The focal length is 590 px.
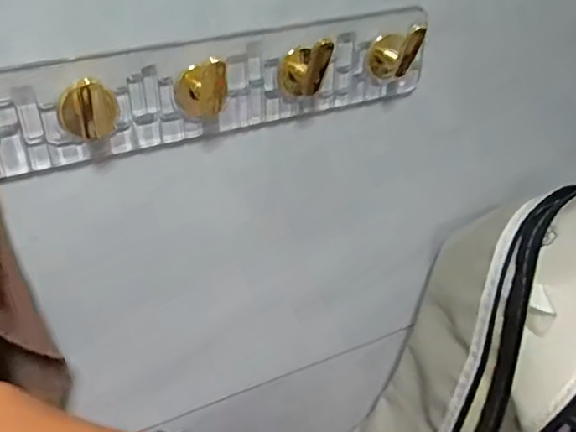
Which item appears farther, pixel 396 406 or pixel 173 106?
pixel 396 406

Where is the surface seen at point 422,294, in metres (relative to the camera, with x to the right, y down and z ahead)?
(0.111, 0.065, 0.491)

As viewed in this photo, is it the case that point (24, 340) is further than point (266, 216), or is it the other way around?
point (266, 216)

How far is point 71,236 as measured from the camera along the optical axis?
0.33m

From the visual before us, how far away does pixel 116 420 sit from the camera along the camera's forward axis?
0.40 m

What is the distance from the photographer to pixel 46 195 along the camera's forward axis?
12.20 inches

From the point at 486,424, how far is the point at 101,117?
1.214 feet

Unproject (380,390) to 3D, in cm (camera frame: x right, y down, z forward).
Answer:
(8.3, 15.6, 53.4)

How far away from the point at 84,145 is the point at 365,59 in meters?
0.17

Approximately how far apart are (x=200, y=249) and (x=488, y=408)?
257 millimetres

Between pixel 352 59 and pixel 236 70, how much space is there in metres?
0.07

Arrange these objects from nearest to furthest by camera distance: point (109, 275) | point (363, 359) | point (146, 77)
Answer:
1. point (146, 77)
2. point (109, 275)
3. point (363, 359)

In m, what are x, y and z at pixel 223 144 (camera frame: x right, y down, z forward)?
(-0.039, -0.043, 0.348)

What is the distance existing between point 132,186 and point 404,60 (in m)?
0.17

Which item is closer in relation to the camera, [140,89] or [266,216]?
[140,89]

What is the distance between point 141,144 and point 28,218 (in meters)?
0.07

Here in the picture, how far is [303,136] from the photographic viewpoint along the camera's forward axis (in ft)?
1.22

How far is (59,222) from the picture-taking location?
0.32 meters

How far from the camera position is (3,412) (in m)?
0.27

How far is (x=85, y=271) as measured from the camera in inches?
13.76

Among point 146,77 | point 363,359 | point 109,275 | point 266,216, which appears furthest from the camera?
point 363,359

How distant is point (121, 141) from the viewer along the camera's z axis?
31.2cm

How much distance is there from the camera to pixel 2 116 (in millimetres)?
277
